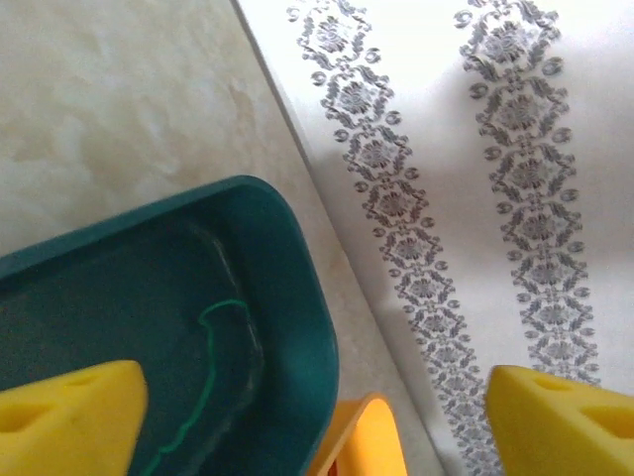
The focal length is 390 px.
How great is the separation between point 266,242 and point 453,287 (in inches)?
11.47

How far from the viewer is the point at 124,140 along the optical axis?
226 mm

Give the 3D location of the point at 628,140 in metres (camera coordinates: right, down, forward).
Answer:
(0.264, -0.084, 0.320)

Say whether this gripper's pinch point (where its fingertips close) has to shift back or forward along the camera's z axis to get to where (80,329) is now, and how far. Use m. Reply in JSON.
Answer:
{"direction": "forward", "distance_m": 0.091}

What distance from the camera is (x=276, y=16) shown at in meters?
0.352

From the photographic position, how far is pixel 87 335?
7.36 inches

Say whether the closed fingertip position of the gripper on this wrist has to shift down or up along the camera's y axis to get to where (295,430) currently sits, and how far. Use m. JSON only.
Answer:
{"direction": "down", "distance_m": 0.082}

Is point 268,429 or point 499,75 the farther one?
point 499,75

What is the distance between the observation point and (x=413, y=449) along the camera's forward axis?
55.3 centimetres

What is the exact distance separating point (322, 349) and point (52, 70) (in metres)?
0.223

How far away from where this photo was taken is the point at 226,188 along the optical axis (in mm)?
197

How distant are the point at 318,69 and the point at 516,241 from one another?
265 millimetres

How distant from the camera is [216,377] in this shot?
252mm

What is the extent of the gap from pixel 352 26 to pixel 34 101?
25.8 cm

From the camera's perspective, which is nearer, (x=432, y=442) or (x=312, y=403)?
(x=312, y=403)

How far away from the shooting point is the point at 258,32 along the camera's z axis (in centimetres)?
36.3

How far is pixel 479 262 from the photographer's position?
0.430 m

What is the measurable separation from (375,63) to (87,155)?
10.06 inches

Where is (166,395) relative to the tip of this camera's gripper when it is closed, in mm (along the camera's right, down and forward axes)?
(-82, 53, 125)

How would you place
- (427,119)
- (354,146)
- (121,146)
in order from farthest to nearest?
1. (354,146)
2. (427,119)
3. (121,146)

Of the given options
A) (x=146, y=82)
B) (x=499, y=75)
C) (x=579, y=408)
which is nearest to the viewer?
(x=579, y=408)

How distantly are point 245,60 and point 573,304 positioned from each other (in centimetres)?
42.2

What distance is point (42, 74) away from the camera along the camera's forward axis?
0.627 feet

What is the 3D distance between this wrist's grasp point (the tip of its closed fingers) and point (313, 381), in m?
0.180

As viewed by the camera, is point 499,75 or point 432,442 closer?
point 499,75

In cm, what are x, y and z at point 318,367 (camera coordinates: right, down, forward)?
(0.5, 8.6, 26.5)

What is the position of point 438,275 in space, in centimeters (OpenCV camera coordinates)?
(15.0, 4.0, 45.8)
